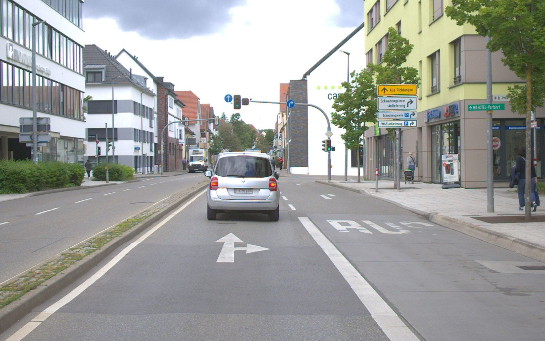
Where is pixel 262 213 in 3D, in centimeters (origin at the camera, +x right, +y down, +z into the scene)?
(-19, 106, 2209)

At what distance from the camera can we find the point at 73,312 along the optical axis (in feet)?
30.6

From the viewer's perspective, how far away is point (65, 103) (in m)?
68.9

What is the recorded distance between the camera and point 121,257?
558 inches

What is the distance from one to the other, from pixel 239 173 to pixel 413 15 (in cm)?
3495

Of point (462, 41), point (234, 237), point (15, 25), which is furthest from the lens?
point (15, 25)

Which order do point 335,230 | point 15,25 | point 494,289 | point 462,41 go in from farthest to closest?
1. point 15,25
2. point 462,41
3. point 335,230
4. point 494,289

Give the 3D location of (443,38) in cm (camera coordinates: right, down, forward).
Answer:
(795, -585, 4471)

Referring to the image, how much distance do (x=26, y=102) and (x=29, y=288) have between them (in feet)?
164

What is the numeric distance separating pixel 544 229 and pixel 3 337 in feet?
40.3

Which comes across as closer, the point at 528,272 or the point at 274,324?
the point at 274,324

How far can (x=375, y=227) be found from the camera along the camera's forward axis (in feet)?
67.1

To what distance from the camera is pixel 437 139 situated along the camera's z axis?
47.2m

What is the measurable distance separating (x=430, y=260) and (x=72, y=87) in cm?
6043

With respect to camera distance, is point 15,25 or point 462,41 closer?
point 462,41

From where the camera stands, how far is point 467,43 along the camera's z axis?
133 feet

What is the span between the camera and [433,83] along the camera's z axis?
47743 millimetres

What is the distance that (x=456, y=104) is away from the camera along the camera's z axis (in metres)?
42.0

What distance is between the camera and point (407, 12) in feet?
185

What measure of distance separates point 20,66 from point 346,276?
47.5 m

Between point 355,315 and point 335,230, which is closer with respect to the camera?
point 355,315

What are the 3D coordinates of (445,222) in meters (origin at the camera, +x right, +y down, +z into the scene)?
(3.95, 1.24, 22.02)

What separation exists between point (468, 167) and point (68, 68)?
120 ft
